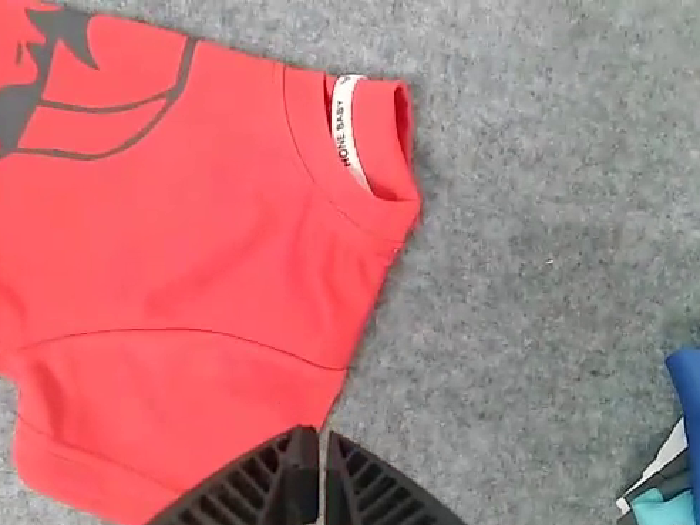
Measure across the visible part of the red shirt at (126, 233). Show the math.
Actual size ~ 19.2 cm
Edge pixels: (65, 500), (173, 33)
Size in the image = sqrt((173 - 65)**2 + (500 - 33)**2) = 479 px
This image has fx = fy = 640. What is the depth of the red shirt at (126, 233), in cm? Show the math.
Distance = focal length * actual size / size in the image = 640 * 19.2 / 479 = 25.7 cm
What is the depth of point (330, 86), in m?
0.25
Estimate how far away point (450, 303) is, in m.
0.28
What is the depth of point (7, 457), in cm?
26.7
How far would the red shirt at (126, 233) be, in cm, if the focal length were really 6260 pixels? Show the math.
Distance = focal length * actual size / size in the image = 6260 * 19.2 / 479 = 250.9 cm
